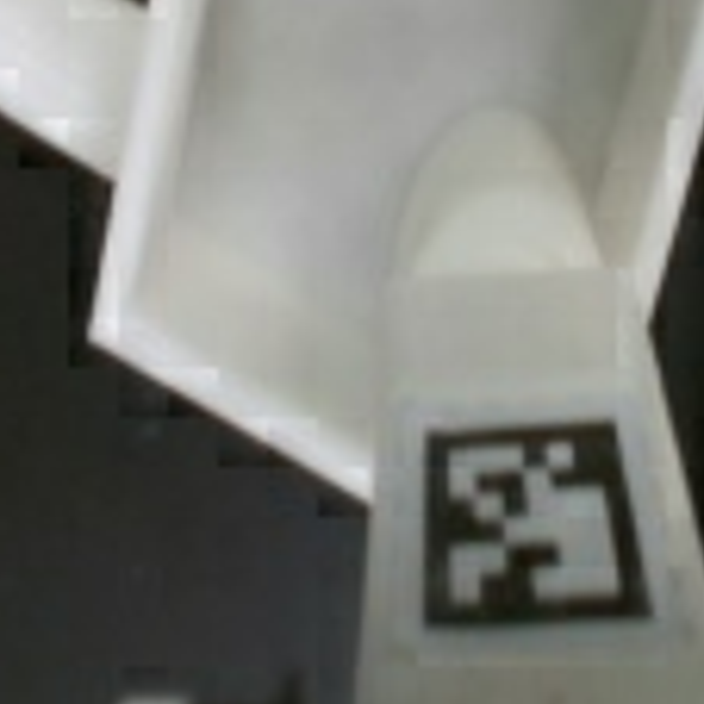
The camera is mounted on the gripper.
Query: From the camera's viewpoint, is point (532, 320) closer in than point (190, 258)? Return JSON.
Result: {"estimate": true}
Query: How far is point (271, 21) from me, looking through this camera in inches? Return JSON.
Result: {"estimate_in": 6.1}
Query: Okay, point (308, 663) versus point (28, 96): which one's closer to the camera? Return JSON.
Result: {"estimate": "point (28, 96)"}
Query: Could you estimate how far point (15, 183) is from the camera in inches? Return JSON.
Result: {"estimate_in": 6.5}
Query: Measure the straight-line distance from point (15, 183) to point (352, 146). Use inches. Return JSON.
Result: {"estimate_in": 2.1}
Query: How far back from the lens is point (352, 146) in inches? Return JSON.
Result: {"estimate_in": 6.2}
